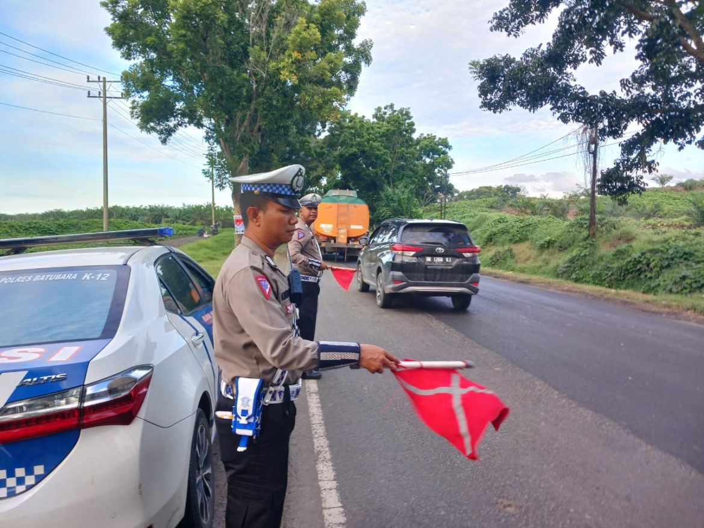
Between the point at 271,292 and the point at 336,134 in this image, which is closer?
the point at 271,292

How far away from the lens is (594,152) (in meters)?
18.2

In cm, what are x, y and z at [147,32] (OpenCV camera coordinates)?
(-894, -1012, 2422)

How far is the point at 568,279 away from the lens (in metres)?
18.6

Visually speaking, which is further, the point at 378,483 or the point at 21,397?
the point at 378,483

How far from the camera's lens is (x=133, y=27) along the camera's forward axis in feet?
79.6

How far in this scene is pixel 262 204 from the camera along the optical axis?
2.39 metres

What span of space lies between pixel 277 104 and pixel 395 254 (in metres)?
15.9

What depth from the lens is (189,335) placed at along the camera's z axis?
11.2 feet

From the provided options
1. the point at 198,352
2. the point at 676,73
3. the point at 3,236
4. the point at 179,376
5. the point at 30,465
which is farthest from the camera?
the point at 3,236

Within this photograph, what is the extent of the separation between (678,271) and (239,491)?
14.9 m

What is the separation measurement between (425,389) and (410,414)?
2833 mm

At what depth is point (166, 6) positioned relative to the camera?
78.7 ft

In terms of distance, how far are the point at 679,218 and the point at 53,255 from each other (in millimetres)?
24537

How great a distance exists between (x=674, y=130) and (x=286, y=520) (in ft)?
42.8

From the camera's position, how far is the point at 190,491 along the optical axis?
2799mm

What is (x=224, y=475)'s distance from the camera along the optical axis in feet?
12.8

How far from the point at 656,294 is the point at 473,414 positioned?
14075mm

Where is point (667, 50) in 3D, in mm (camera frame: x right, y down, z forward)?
(6060, -4096, 10656)

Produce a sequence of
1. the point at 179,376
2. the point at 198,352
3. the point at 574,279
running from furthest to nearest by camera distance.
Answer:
the point at 574,279
the point at 198,352
the point at 179,376

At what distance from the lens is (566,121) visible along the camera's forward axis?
14.2 metres

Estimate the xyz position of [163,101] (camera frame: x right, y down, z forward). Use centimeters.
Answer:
(-896, -773, 2636)
